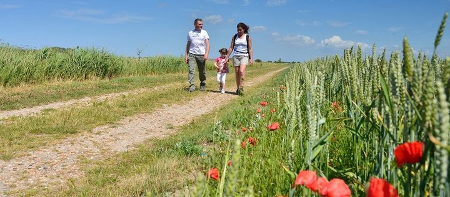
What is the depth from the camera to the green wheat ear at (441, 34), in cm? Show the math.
Opposite edges: (447, 12), (433, 53)
Real size parallel to the image plane ~ 11.0 cm
Size in pixels = sqrt((447 - 433)**2 + (53 - 12)**2) = 43 px
Focal length ~ 360 px
Depth = focal length * real size / size in pixels = 360 * 11.0 / 43 = 92.1 cm
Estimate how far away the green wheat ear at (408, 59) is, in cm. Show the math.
Opposite edges: (407, 37), (409, 81)
Real size parallel to the image plane ~ 11.6 cm
Size in pixels = sqrt((409 - 407)**2 + (81 - 37)**2) = 44 px
Depth = focal length * real size / size in pixels = 360 * 11.6 / 44 = 94.9 cm
